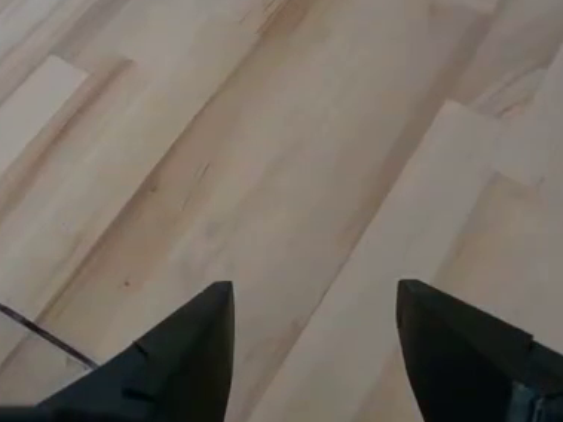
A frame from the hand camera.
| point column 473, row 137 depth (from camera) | 12.1 inches |
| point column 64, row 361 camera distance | 10.7 inches |
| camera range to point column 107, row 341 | 10.8 inches |
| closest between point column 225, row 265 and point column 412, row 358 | Point column 412, row 358 |
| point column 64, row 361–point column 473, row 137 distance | 11.1 inches |
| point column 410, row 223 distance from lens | 11.3 inches |
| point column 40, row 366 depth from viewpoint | 10.7 inches |
